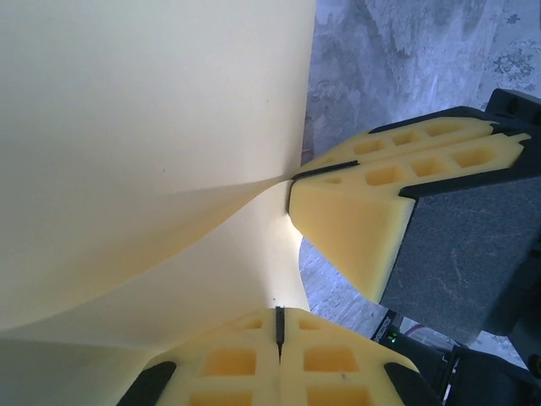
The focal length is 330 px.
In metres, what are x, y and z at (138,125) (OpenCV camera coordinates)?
(-0.025, -0.014, 0.060)

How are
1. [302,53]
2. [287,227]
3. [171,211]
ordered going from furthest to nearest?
1. [287,227]
2. [302,53]
3. [171,211]

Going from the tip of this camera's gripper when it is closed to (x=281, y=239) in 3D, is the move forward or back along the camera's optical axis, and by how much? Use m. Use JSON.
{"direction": "forward", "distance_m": 0.026}

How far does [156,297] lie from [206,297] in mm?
19

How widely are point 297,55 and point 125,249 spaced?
0.069 metres

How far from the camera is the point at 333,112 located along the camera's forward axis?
12.2 centimetres

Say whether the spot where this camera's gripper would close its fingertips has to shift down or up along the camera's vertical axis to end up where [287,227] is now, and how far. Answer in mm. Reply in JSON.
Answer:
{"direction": "up", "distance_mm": 27}

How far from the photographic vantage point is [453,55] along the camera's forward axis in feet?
0.868

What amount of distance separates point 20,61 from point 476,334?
123 mm

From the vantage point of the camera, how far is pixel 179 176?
7.2 centimetres

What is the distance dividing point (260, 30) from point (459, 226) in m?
0.067

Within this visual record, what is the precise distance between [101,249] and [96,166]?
1.6 cm

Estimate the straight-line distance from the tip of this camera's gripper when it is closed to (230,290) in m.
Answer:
0.019

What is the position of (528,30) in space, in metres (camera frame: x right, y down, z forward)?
(0.331, -0.226, 0.428)

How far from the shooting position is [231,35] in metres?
0.072

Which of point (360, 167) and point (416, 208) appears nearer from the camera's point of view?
point (416, 208)

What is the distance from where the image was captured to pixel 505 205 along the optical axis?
0.077 meters

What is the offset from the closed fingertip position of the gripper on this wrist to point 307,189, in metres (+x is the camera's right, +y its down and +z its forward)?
(0.009, -0.039, 0.008)

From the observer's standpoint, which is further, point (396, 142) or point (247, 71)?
point (396, 142)

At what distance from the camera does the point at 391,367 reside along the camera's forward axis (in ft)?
0.201

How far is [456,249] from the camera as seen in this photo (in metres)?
0.084

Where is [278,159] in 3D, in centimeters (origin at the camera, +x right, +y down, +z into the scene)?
(0.1, -1.3, 10.2)

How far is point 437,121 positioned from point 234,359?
0.099 meters

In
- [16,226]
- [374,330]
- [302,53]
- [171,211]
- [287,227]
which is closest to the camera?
[16,226]

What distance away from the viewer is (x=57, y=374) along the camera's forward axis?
6.2 centimetres

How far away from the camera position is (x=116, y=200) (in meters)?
0.061

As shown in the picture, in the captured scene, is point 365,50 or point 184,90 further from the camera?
point 365,50
